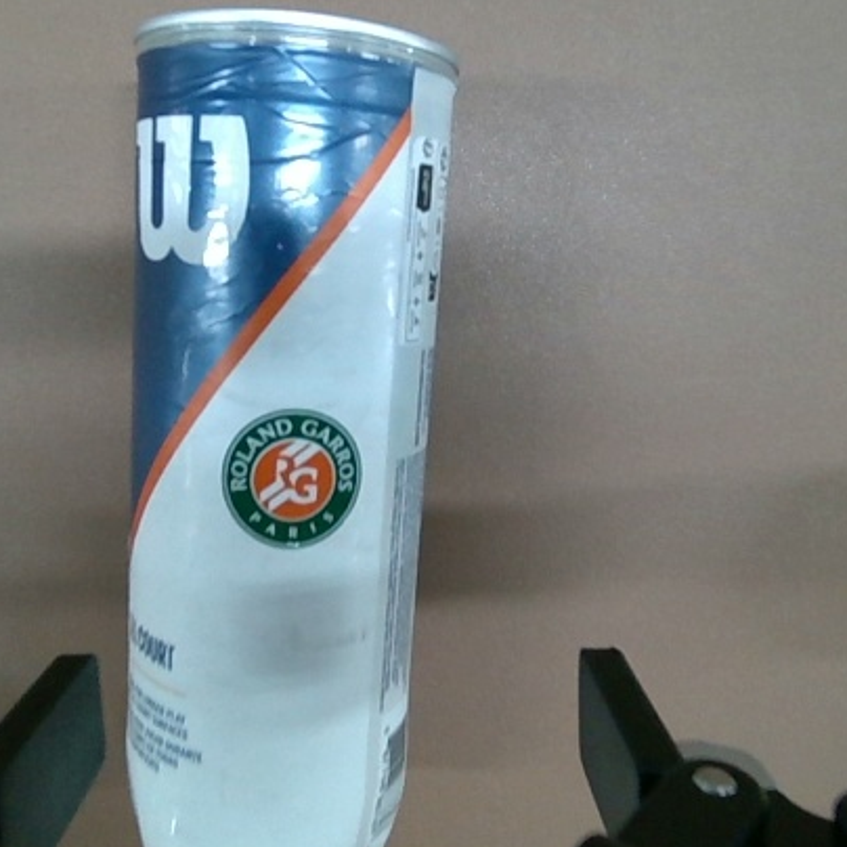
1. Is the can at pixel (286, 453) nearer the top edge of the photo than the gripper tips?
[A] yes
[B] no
A
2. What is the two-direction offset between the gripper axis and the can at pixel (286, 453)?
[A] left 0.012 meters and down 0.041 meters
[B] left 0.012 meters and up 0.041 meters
B
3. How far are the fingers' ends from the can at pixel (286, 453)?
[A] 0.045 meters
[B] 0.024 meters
A
